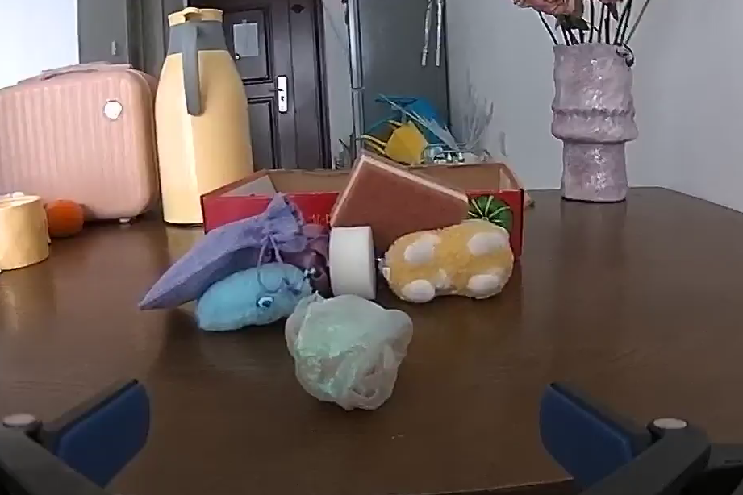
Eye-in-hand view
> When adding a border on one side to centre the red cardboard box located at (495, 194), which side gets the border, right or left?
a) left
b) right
b
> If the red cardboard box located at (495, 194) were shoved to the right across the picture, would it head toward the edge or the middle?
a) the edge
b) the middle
a
